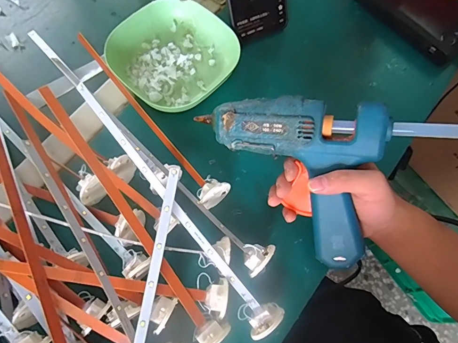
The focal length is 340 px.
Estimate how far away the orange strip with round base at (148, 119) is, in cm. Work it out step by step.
Endpoints: (77, 35), (203, 185)
Actual size ≈ 22.3 cm
Apparent size = sqrt((203 - 77)^2 + (185 - 35)^2) = 196 px
Distance from the camera = focal length * actual size / apparent size = 340 * 22.3 / 196 = 38.7 cm
